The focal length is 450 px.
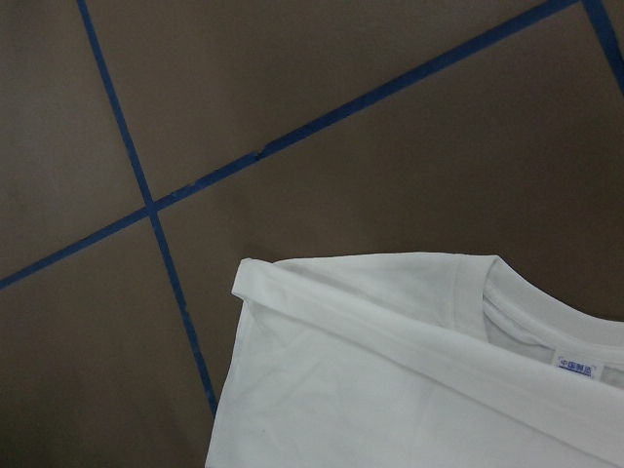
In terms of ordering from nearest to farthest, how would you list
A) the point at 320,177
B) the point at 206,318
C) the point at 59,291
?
1. the point at 320,177
2. the point at 206,318
3. the point at 59,291

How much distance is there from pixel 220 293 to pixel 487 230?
23.2 centimetres

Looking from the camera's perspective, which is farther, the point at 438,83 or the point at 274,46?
the point at 274,46

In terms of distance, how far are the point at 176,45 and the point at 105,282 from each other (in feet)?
0.804

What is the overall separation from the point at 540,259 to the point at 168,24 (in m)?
0.380

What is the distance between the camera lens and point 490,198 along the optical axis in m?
0.322

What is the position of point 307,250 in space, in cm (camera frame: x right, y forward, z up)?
(-0.5, 37.6, -1.5)

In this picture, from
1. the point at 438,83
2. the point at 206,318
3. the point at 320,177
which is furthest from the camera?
the point at 206,318

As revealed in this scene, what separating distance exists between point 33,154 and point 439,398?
0.482m

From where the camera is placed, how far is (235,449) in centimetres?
40.4

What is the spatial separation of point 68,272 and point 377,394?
0.348 meters

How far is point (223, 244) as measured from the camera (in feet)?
1.332

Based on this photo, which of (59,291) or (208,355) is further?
(59,291)

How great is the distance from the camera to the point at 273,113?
384mm

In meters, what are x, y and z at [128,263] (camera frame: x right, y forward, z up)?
(-0.185, 0.450, -0.031)

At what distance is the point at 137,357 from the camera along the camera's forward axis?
1.473ft

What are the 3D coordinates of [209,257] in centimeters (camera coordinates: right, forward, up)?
(-9.5, 41.2, -2.3)

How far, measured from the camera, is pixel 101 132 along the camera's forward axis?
459 mm

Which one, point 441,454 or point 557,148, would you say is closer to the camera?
point 557,148

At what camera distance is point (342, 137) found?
0.362 meters

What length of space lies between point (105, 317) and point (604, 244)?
44.6 cm

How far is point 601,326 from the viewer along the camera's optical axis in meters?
0.297

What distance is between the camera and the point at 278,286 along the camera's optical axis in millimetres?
382
